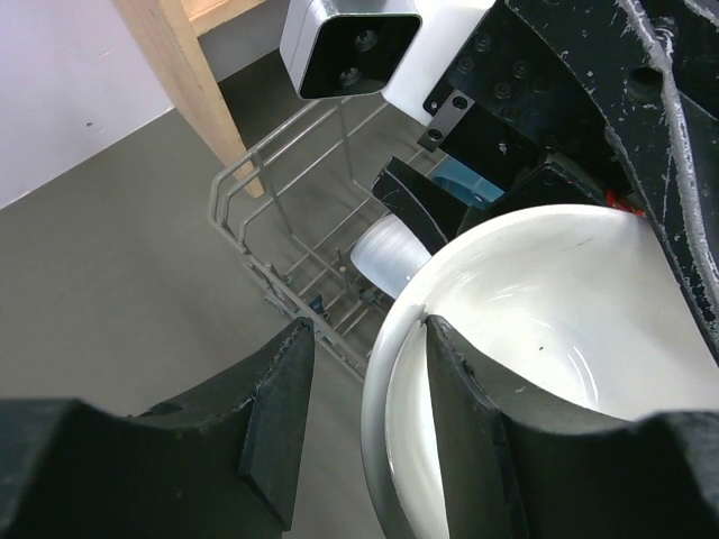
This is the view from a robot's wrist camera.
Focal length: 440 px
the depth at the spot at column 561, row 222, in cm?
Roughly 13.5 cm
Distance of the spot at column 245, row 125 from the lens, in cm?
Roughly 55.3 cm
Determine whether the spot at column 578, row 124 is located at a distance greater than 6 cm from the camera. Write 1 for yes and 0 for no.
1
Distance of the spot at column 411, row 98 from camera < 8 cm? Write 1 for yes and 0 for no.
0
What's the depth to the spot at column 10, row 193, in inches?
Roughly 20.5 in
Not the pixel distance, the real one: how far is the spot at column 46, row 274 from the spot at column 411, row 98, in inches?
Roughly 19.0 in
